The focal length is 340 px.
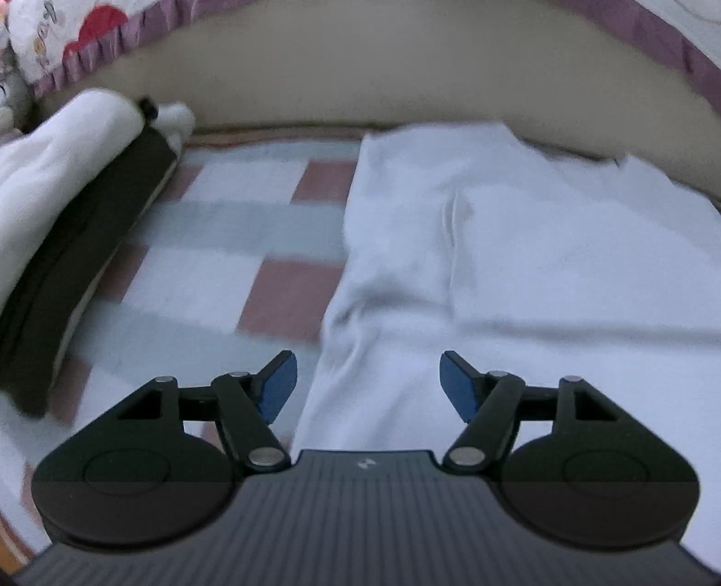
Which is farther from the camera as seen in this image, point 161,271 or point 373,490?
point 161,271

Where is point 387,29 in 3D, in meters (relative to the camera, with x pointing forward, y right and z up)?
(0.291, 0.028, 0.287)

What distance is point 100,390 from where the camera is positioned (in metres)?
0.227

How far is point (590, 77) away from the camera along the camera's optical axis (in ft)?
0.820

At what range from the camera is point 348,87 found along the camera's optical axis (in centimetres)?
37.2

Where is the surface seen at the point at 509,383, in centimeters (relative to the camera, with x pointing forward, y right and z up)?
(9.7, 4.6, -2.8)

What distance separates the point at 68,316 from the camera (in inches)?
9.09

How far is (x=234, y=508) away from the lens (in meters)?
0.047

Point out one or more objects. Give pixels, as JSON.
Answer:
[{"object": "shirt", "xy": [520, 250]}]

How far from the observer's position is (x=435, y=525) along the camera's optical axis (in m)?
0.045

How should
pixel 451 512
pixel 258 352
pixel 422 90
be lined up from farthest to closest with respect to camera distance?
pixel 422 90 > pixel 258 352 > pixel 451 512

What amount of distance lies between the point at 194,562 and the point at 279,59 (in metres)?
0.476

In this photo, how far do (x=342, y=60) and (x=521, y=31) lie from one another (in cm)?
20.9

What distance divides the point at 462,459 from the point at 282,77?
1.530ft

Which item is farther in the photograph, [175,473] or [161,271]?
[161,271]

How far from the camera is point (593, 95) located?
0.266 metres

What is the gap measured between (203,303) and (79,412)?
16.3 centimetres

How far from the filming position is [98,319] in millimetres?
264
